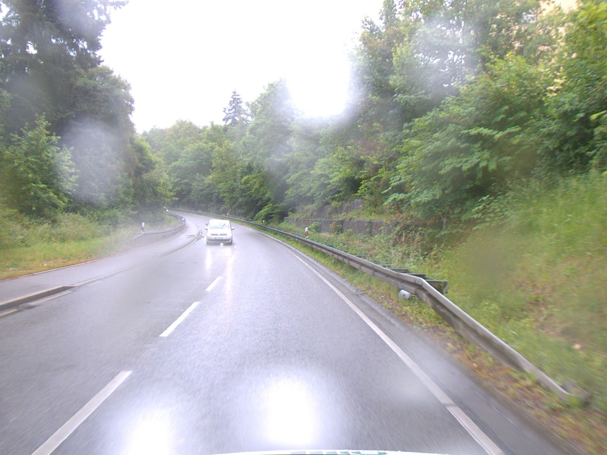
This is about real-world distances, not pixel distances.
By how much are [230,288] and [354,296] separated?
324cm

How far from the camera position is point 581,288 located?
8711 mm

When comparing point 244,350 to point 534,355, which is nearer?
point 534,355

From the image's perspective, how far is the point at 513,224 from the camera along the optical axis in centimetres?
1294

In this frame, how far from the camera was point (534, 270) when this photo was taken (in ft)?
34.3

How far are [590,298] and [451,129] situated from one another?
878 cm

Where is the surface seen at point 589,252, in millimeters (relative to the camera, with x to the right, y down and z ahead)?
(4414, 366, 9422)

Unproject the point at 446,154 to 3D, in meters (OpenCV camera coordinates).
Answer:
(3.92, -1.92, 16.74)

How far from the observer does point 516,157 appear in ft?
54.2

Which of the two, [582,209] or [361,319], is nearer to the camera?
[361,319]

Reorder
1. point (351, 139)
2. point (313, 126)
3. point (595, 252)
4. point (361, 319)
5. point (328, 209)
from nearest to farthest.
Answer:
point (595, 252) → point (361, 319) → point (351, 139) → point (328, 209) → point (313, 126)

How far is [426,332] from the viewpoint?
339 inches

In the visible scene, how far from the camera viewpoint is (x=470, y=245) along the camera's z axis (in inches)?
580

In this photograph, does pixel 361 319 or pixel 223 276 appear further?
pixel 223 276

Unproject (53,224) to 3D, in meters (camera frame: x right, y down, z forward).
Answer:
(-13.23, -0.14, 32.52)

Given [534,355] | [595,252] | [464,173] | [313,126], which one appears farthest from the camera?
[313,126]

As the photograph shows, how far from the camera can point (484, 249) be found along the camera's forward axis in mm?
13823

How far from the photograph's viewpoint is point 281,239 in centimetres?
5008

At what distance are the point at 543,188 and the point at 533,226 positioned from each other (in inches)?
65.1

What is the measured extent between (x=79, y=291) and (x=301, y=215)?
39.1 m

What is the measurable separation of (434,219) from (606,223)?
21.8 feet

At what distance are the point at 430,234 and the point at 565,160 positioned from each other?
461 centimetres

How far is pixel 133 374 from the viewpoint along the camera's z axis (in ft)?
21.1
